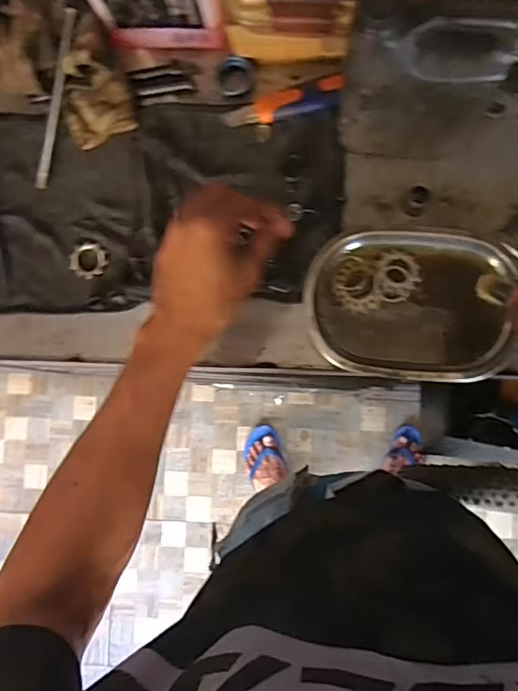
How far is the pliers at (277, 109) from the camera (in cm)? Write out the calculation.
Edges: (227, 124), (344, 77)
Real span across the line of sight ≈ 13.3 cm
Span in pixels = √((344 − 227)² + (124 − 77)²) = 126 px
Focal length ≈ 520 px
Depth = focal length × real span ÷ span in pixels = 520 × 13.3 ÷ 126 = 54.9 cm
